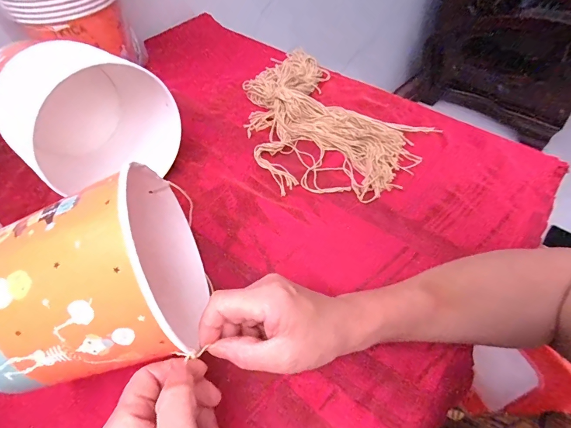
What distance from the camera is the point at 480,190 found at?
1.400 feet

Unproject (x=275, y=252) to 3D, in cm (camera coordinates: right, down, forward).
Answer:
(-1.1, 4.5, 38.6)

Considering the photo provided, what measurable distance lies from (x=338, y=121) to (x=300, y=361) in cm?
36.0

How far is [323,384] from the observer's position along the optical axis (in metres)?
0.29

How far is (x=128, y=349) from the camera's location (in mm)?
229

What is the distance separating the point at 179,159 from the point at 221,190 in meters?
0.09

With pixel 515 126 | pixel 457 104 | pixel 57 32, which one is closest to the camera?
pixel 57 32

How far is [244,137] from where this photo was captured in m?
0.52

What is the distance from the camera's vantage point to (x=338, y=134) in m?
0.48

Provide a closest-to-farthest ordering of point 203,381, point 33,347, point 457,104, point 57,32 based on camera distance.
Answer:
point 33,347, point 203,381, point 57,32, point 457,104

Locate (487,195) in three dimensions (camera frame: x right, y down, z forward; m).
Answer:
(0.253, -0.023, 0.420)

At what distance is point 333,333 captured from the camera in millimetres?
257

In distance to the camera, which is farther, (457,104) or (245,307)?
(457,104)

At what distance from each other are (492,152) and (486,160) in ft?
0.06

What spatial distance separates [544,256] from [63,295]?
0.38 m

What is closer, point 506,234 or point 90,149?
point 506,234

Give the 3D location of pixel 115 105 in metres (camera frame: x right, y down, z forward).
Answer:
(-0.263, -0.167, 0.517)

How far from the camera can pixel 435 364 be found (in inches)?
11.63

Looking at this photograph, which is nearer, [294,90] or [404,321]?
[404,321]

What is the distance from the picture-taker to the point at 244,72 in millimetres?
637

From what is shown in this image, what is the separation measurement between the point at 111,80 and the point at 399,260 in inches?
18.56

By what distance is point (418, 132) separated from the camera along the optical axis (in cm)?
50.0

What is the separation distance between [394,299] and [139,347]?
0.20 metres
